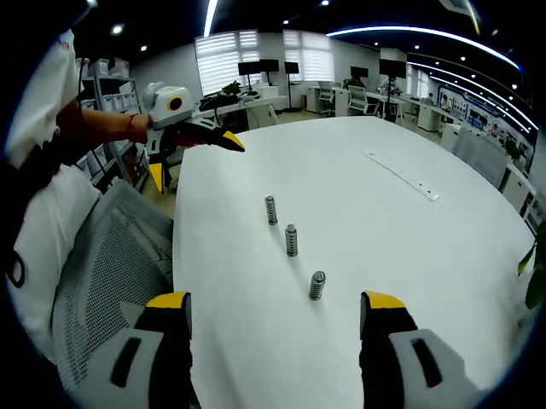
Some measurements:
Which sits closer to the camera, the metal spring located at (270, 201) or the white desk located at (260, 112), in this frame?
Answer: the metal spring
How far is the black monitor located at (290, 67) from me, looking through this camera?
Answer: around 3.605 m
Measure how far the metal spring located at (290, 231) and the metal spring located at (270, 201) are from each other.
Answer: around 0.076 m
